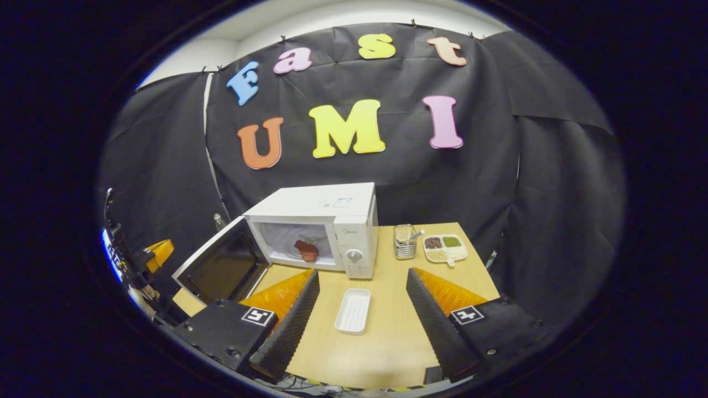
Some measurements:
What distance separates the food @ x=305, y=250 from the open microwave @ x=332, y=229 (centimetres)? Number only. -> 20.0
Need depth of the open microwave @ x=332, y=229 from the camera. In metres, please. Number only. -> 0.460
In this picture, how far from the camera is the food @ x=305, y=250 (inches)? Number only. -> 22.9
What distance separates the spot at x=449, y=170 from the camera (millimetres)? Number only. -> 756
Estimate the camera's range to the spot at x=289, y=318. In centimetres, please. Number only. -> 7.0
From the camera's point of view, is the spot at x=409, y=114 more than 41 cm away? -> yes
